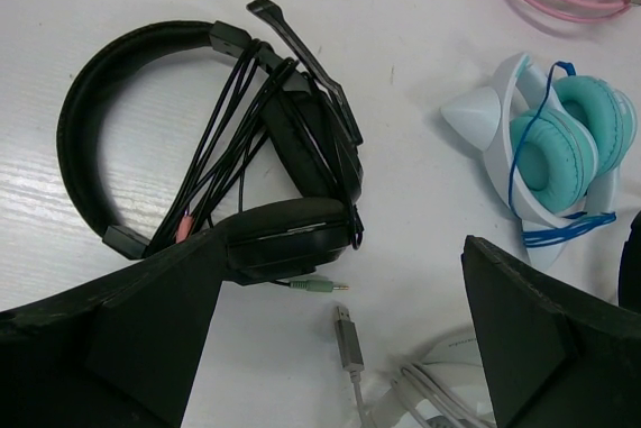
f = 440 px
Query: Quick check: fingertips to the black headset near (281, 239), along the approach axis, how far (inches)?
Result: 2.3 inches
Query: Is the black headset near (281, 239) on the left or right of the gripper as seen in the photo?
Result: Left
